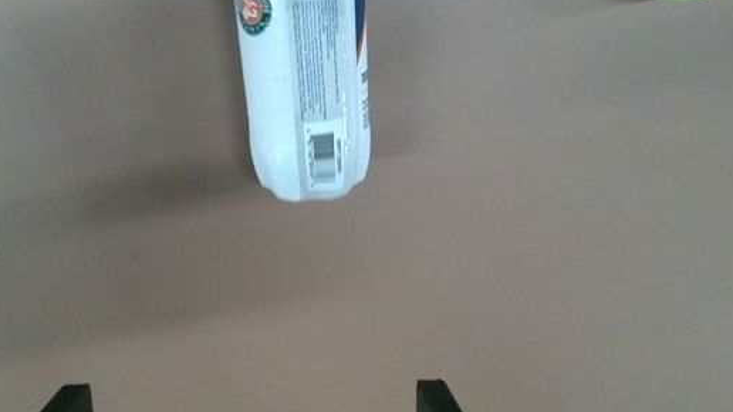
In this wrist-cam shot, is the white-and-blue cylindrical tennis can at (301, 33) right of the fingers? Yes
